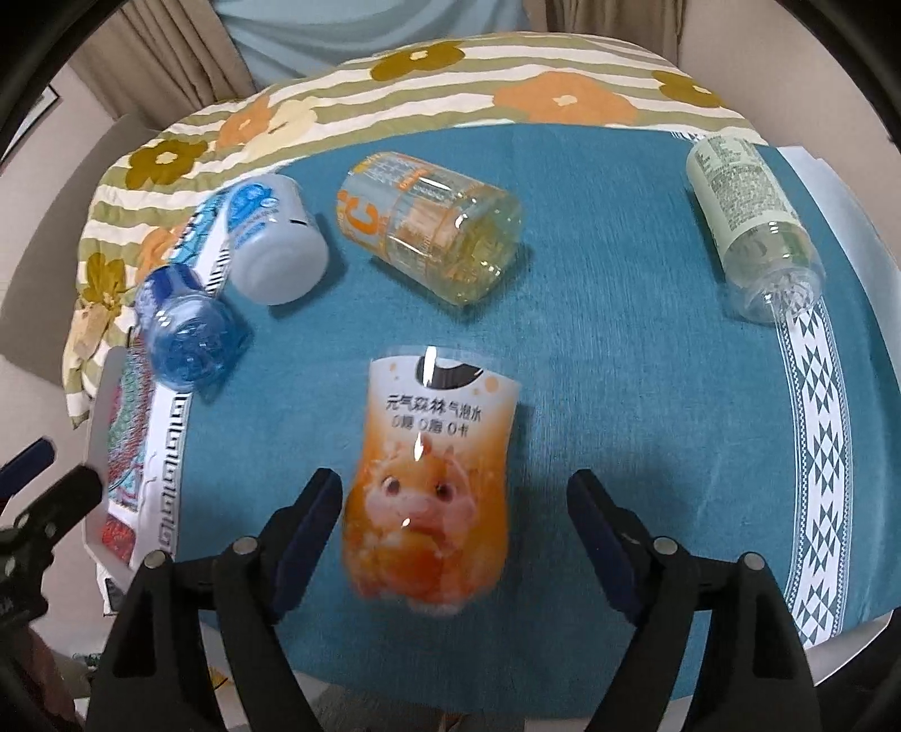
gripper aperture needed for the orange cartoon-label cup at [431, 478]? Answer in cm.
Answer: 5.1
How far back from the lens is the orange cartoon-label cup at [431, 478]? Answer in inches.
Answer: 4.0
